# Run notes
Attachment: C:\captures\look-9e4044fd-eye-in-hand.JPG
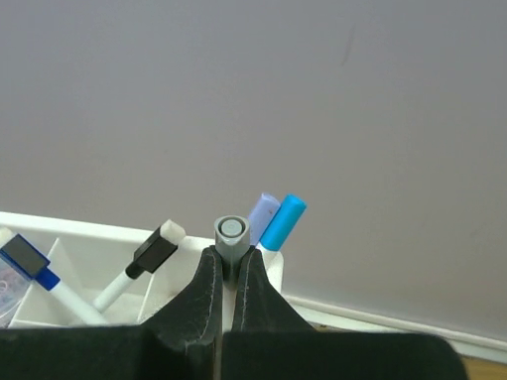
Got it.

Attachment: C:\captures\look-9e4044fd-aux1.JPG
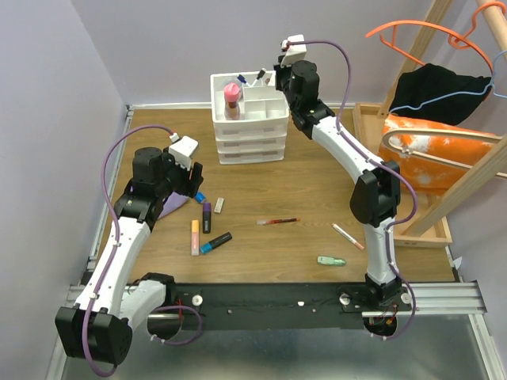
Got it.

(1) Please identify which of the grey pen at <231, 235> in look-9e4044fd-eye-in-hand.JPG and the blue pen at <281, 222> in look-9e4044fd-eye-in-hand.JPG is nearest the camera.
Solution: The grey pen.
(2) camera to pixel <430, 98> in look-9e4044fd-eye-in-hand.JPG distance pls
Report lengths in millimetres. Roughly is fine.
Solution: 287 millimetres.
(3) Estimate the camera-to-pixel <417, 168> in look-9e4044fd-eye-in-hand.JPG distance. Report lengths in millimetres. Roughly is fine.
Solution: 330 millimetres.
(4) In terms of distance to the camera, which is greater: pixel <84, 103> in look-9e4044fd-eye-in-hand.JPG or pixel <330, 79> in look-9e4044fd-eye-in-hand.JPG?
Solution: Pixel <84, 103> in look-9e4044fd-eye-in-hand.JPG.
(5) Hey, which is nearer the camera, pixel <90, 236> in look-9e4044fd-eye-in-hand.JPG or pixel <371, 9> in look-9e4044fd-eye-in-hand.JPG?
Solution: Pixel <90, 236> in look-9e4044fd-eye-in-hand.JPG.
